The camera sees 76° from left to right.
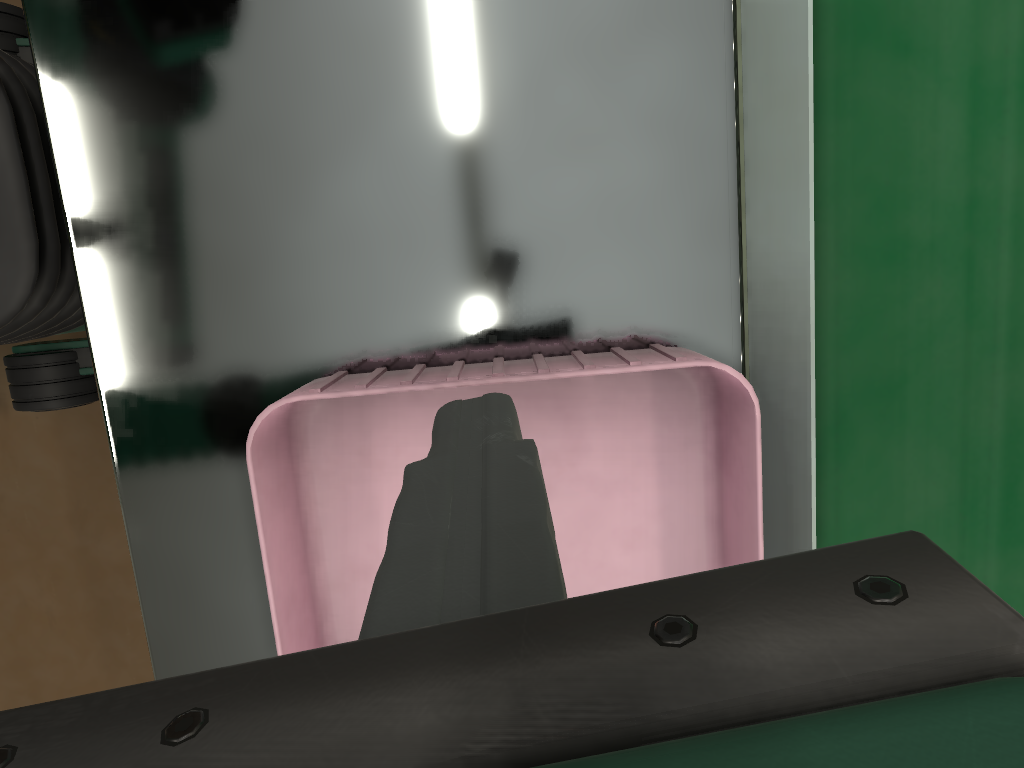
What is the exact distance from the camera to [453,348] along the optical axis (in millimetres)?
256

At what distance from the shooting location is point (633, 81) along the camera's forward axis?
24.0cm

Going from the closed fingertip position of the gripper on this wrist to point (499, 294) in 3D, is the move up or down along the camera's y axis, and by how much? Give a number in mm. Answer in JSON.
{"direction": "up", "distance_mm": 49}

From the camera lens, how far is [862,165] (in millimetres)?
235

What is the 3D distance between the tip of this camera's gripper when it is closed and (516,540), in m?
0.080

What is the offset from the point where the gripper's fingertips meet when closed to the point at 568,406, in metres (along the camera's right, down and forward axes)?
(0.031, -0.006, 0.073)

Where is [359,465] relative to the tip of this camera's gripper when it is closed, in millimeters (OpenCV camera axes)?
(-52, 18, 76)

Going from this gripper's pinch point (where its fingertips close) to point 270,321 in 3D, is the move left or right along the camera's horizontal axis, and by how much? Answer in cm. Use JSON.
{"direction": "left", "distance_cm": 8.5}

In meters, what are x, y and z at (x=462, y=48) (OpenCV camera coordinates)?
(-0.018, -0.121, 0.237)

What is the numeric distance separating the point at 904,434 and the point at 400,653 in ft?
0.799

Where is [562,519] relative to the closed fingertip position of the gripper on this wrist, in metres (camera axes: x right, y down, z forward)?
(0.029, 0.040, 0.081)

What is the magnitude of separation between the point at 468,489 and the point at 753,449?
0.419 feet

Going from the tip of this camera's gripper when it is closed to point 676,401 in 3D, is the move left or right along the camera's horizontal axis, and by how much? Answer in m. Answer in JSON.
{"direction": "right", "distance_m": 0.073}

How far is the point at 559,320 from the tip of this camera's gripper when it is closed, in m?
0.084

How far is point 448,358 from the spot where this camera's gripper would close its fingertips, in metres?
0.077

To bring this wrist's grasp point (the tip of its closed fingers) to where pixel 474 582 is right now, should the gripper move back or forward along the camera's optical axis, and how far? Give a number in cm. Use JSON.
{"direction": "back", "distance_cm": 8.6}

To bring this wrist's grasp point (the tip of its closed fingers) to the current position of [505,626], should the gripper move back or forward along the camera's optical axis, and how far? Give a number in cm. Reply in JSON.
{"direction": "back", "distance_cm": 11.4}

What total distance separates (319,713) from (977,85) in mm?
282

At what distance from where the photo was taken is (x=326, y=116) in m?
0.240

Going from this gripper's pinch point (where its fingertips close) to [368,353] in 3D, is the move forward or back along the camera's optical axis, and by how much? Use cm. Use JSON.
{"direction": "forward", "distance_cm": 7.0}
